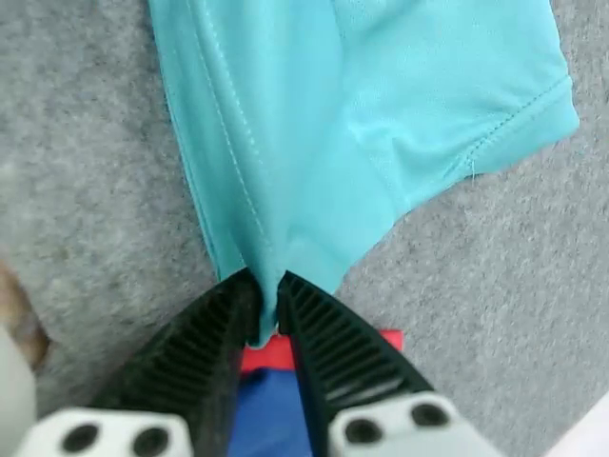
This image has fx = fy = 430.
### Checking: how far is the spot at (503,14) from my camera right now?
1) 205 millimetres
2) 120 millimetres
1)

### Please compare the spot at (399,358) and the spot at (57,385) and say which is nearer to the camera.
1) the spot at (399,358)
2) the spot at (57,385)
1)

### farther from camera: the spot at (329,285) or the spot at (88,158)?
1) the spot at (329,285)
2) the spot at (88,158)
1)

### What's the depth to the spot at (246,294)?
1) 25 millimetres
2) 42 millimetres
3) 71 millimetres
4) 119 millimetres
4)

